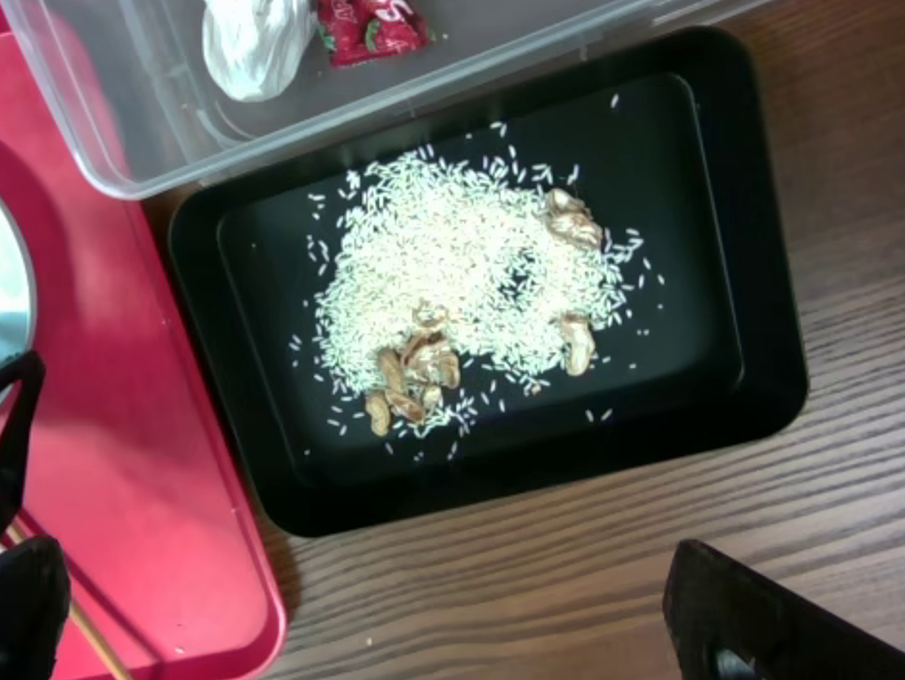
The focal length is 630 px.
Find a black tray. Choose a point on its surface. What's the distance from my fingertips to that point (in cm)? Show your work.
Where the fingertips would meet: at (364, 569), depth: about 9.5 cm
Black tray: at (669, 149), depth: about 30.1 cm
Forward = object depth - fingertip depth = 30.1 - 9.5 = 20.6 cm
Right of the fingertips: about 14.7 cm
Down from the fingertips: about -12.7 cm
Straight-line distance = sqrt(forward^2 + right^2 + down^2) = sqrt(20.6^2 + 14.7^2 + (-12.7)^2) = 28.3 cm
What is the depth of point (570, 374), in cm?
32.9
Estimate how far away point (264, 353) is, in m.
0.348
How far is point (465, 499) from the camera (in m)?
0.330
